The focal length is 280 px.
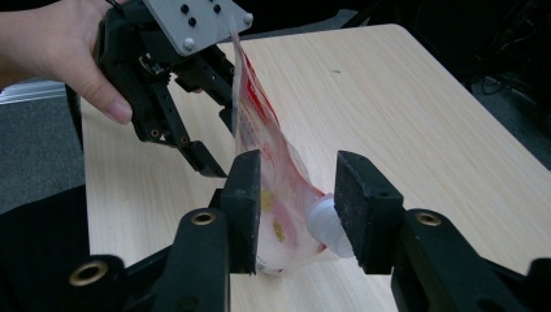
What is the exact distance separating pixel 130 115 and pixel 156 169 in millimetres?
148

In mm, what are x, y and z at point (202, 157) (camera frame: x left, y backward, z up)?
(57, -222, -2)

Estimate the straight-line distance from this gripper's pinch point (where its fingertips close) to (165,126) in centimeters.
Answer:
13.4

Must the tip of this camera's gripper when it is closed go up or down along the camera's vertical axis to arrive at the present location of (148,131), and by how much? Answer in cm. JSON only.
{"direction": "up", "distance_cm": 2.3}

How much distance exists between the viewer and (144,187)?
1.028 feet

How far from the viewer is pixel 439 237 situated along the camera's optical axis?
0.064 m

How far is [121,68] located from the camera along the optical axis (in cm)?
18.1

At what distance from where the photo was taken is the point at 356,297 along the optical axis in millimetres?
282

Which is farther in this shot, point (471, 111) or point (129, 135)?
point (471, 111)

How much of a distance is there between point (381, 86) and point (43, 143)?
1119 mm

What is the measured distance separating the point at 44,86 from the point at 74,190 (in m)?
0.997

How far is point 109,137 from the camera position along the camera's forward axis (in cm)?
34.2

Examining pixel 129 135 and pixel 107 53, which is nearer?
pixel 107 53

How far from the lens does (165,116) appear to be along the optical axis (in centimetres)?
20.3

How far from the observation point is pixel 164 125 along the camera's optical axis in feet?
0.683

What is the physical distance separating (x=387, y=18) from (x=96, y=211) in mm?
1488

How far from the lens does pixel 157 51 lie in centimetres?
18.1

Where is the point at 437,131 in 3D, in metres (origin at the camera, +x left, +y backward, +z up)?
(-0.246, -0.426, 0.036)

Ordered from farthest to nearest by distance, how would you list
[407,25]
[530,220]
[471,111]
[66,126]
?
[407,25] > [66,126] > [471,111] > [530,220]

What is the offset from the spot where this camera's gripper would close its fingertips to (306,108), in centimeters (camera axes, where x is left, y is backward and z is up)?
(-3.6, -30.2, 7.5)

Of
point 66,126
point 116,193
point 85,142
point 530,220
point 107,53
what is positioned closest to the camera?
point 107,53

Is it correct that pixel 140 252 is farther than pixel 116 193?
No

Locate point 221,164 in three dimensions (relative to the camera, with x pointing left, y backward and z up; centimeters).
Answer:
(6.5, -34.4, -1.1)

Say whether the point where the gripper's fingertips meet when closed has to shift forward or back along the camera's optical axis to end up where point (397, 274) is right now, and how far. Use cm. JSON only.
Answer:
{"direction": "back", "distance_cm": 3.7}

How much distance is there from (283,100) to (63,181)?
2.922 feet

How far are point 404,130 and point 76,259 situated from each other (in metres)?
0.462

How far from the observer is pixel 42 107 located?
106.1cm
